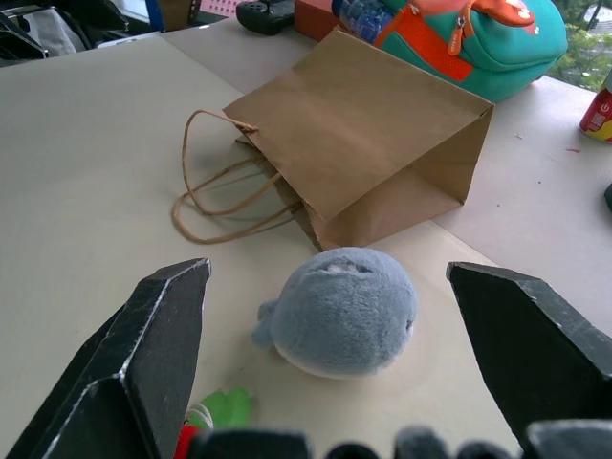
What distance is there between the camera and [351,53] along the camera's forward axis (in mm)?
369

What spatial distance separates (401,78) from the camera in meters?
0.325

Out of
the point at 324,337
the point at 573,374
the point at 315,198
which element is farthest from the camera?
the point at 315,198

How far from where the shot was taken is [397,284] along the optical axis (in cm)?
20.8

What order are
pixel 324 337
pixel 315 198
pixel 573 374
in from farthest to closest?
pixel 315 198 → pixel 324 337 → pixel 573 374

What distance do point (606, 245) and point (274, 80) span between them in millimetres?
333

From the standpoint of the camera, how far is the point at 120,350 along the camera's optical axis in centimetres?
6.1

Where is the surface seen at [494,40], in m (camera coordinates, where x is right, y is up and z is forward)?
(0.199, 0.197, 0.382)

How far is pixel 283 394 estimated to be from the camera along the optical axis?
21.4cm

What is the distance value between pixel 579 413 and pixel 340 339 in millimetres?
139

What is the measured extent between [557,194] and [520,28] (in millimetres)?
194

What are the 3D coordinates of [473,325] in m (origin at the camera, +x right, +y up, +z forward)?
(0.042, -0.023, 0.092)

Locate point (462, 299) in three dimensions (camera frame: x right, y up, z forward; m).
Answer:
(0.042, -0.018, 0.098)

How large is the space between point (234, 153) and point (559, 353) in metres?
0.367

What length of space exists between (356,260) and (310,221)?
116 millimetres

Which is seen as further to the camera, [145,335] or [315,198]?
[315,198]

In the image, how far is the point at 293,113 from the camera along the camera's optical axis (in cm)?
34.7

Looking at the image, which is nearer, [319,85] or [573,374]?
[573,374]

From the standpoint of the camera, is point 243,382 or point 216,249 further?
point 216,249

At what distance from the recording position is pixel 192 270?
9.1 cm

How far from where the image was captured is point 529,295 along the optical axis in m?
0.073

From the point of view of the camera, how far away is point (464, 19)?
0.379m

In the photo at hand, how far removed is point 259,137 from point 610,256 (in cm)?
30.1
